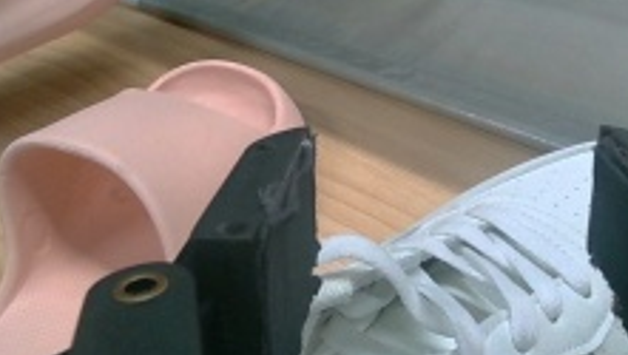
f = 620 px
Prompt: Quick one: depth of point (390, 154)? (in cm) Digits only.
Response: 32.3

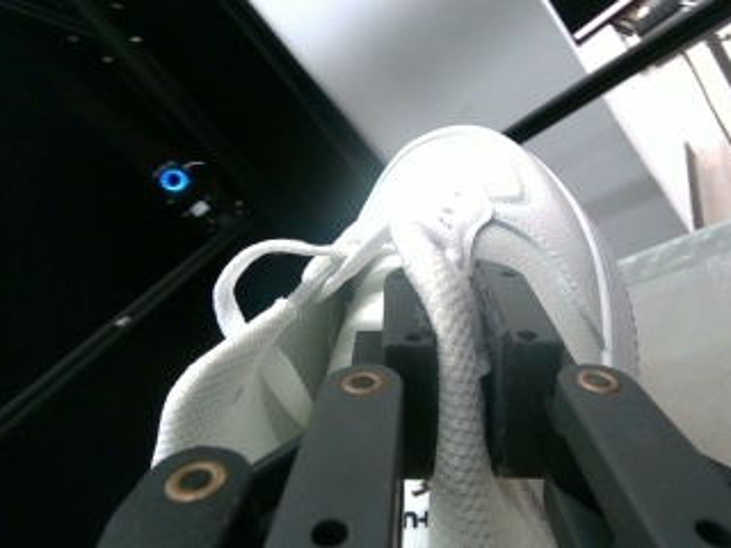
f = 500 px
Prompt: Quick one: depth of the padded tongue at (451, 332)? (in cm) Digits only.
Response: 8.9

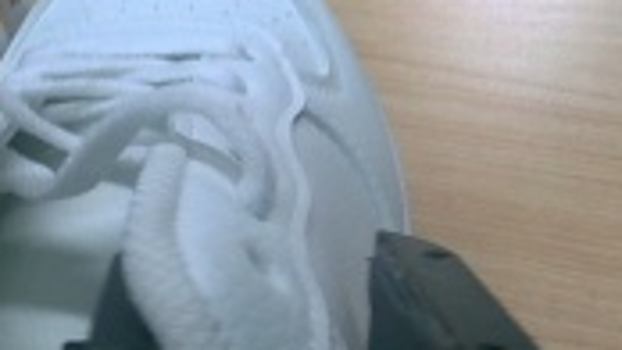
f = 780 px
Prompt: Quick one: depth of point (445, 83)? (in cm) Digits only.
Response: 25.3

